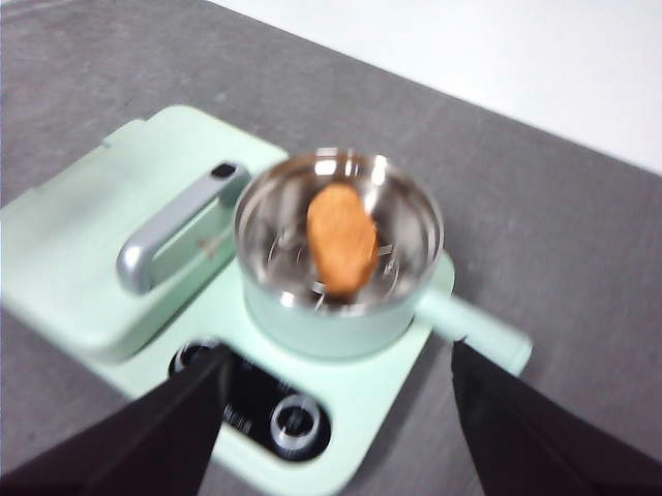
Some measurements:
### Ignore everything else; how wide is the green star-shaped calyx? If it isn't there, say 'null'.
null

### Find the depth of the potato. If it isn't there, say 'null'.
33.7 centimetres

